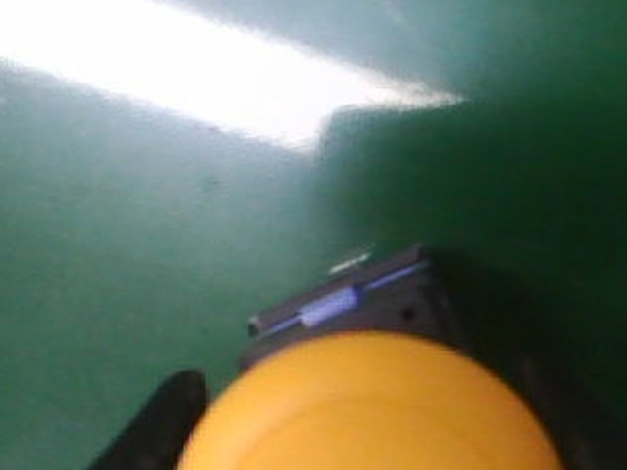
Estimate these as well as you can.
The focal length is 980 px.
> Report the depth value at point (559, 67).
6.0 in.
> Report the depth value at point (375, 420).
3.4 in.
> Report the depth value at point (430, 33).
6.1 in.
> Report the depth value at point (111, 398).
6.6 in.
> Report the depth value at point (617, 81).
5.9 in.
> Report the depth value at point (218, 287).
6.4 in.
